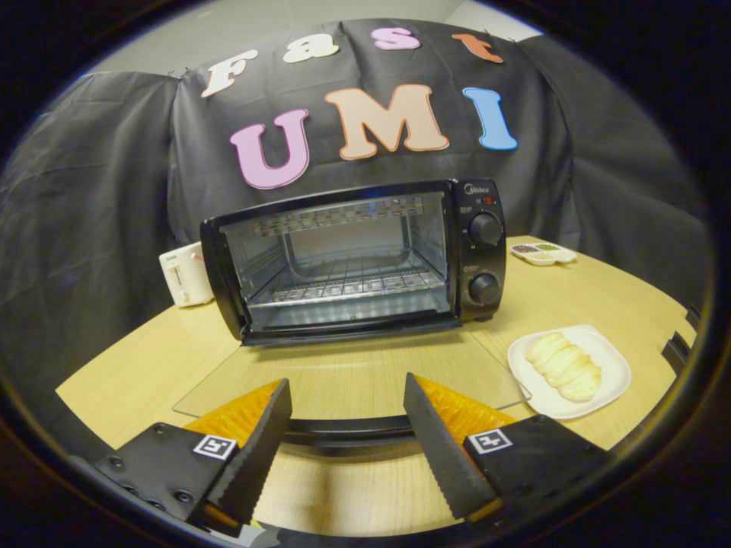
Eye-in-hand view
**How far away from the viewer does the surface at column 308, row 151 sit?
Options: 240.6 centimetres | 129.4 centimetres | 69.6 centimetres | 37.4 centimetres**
69.6 centimetres

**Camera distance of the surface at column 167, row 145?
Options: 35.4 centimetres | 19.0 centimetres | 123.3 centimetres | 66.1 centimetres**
66.1 centimetres

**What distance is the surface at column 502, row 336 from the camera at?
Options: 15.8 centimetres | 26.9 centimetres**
26.9 centimetres

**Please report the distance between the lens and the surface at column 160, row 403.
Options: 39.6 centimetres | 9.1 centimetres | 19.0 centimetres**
19.0 centimetres

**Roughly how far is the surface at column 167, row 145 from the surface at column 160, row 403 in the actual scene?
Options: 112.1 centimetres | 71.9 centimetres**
112.1 centimetres

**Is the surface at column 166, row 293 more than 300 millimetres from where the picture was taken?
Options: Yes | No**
Yes

